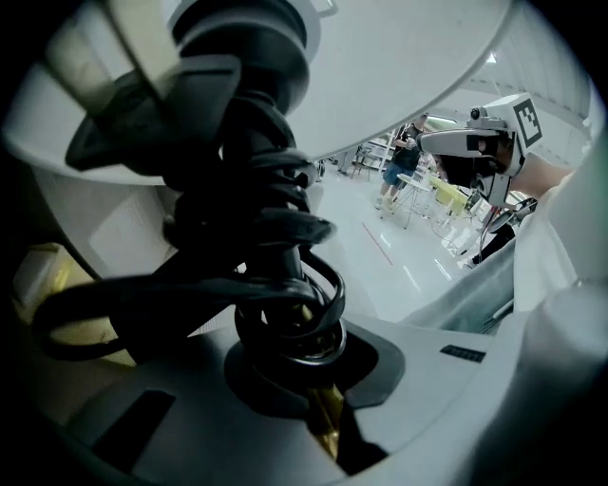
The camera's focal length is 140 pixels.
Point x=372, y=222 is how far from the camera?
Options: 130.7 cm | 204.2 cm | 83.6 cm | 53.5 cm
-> 204.2 cm
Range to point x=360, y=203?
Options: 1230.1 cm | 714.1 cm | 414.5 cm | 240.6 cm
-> 240.6 cm
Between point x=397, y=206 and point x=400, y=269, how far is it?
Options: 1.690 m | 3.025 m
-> 1.690 m
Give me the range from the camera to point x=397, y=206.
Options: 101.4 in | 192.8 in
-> 101.4 in
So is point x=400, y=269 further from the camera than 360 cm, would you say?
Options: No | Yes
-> No
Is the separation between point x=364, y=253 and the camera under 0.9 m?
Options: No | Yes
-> No
